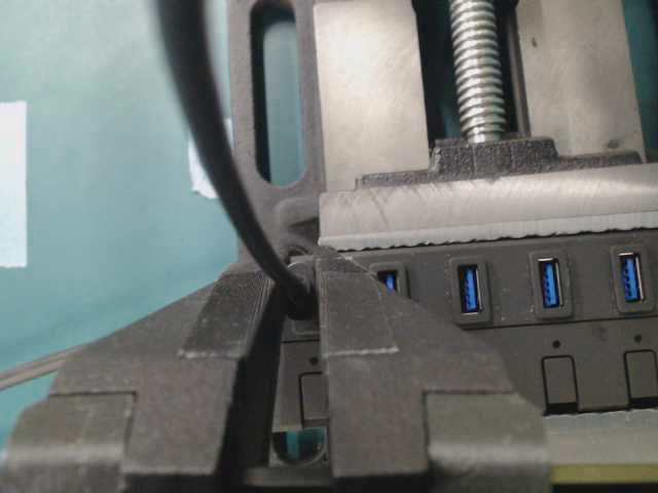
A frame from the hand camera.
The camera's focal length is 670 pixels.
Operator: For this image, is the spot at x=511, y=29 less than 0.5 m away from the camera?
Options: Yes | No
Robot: Yes
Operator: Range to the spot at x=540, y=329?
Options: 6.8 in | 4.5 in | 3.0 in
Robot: 6.8 in
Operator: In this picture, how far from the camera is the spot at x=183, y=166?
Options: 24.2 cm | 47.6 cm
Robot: 24.2 cm
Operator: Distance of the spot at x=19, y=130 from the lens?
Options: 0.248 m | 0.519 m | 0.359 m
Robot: 0.248 m
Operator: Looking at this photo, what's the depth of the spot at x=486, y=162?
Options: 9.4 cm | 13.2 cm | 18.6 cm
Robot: 18.6 cm
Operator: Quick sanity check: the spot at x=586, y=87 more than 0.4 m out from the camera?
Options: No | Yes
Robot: No
